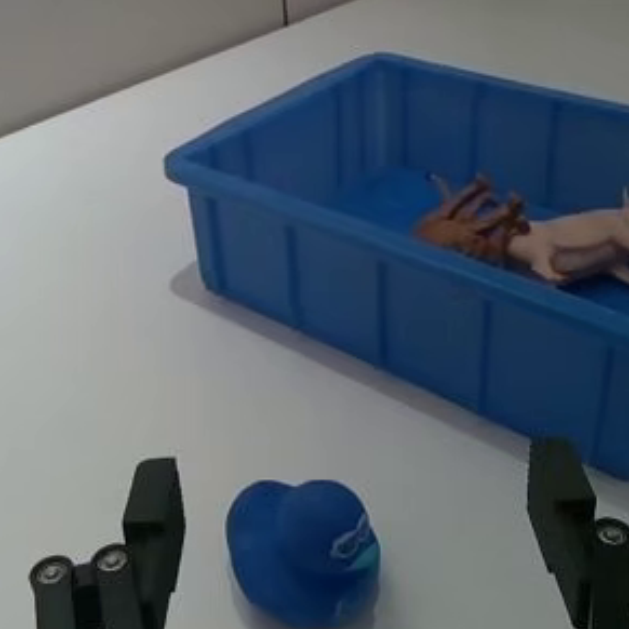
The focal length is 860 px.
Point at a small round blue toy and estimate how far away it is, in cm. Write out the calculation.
Location: (301, 552)
Endpoints: (230, 555), (379, 555)
Span in the image = 379 − 230 = 149 px
Physical span ≈ 4.6 cm
Depth = focal length × physical span ÷ span in the image = 860 × 4.6 ÷ 149 = 26.6 cm
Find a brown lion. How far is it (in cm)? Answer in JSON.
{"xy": [461, 223], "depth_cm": 39.0}
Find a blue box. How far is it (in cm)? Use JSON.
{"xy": [264, 189], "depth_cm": 35.7}
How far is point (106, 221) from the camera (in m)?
0.482
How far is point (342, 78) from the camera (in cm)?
47.1
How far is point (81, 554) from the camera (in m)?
0.283
